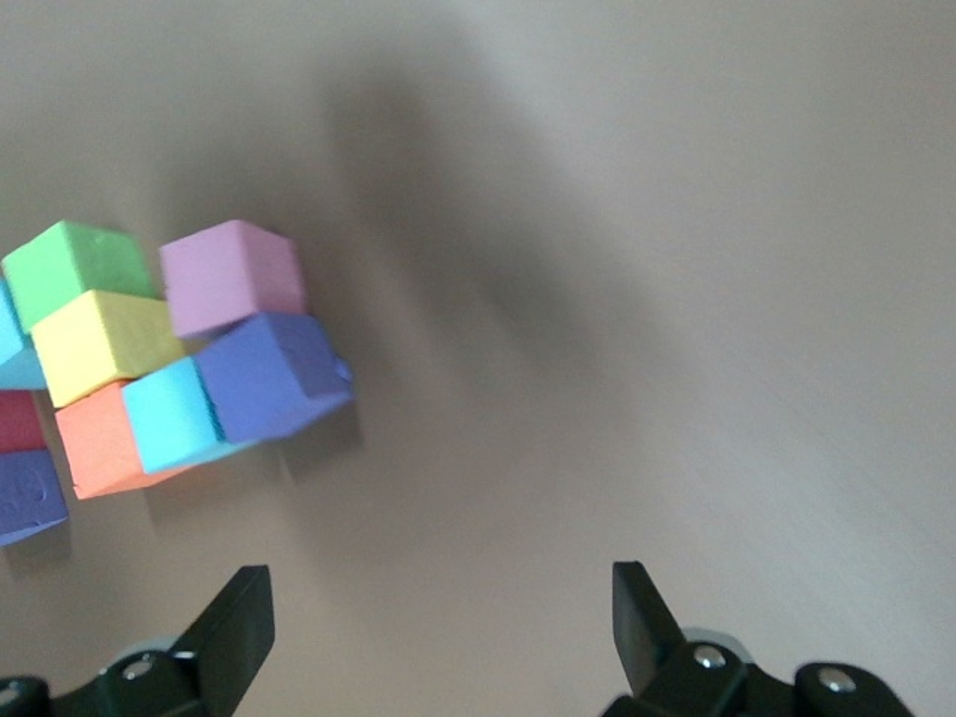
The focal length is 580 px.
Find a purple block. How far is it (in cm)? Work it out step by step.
Location: (227, 272)
Endpoints: (166, 292), (296, 259)
Size in the image = √((296 − 166)² + (292 − 259)²) = 134 px
Real size ≈ 8.5 cm
Distance = focal length × real size / size in the image = 580 × 8.5 / 134 = 36.8 cm
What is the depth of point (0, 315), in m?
0.404
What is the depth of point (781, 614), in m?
0.313
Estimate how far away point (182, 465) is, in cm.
38.2
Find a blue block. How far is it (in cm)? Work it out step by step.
Location: (274, 374)
Endpoints: (215, 407), (329, 344)
Size in the image = √((329 − 215)² + (407 − 344)²) = 130 px
Real size ≈ 7.9 cm
Distance = focal length × real size / size in the image = 580 × 7.9 / 130 = 35.2 cm
